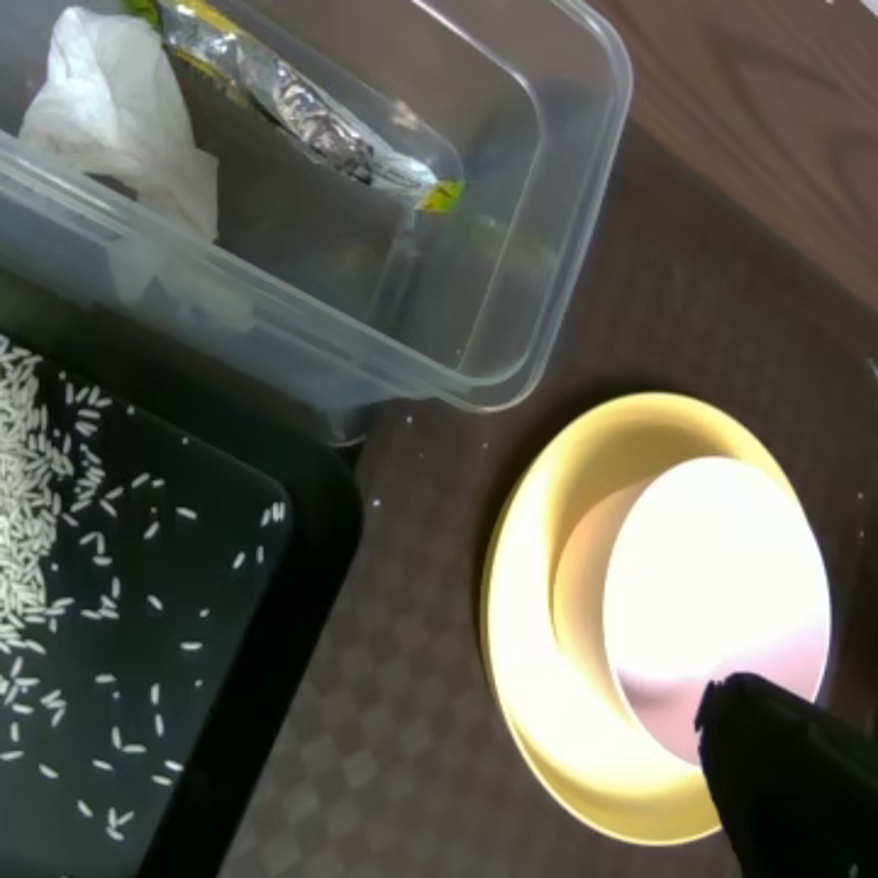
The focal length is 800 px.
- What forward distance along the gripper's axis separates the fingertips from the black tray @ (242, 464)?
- 18cm
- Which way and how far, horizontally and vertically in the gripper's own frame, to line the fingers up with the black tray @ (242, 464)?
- left: 3cm; down: 6cm
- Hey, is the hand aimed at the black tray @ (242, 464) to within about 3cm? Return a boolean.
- false
